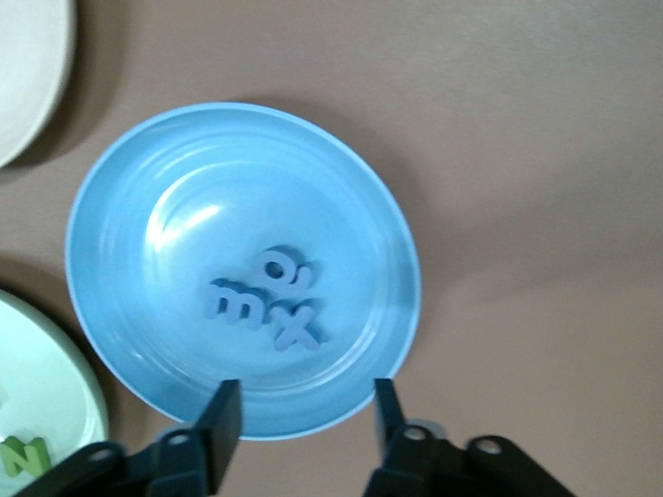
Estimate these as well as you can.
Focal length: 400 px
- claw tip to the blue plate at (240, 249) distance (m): 0.097
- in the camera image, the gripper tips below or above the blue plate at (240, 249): below
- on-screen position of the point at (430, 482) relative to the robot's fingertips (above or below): below
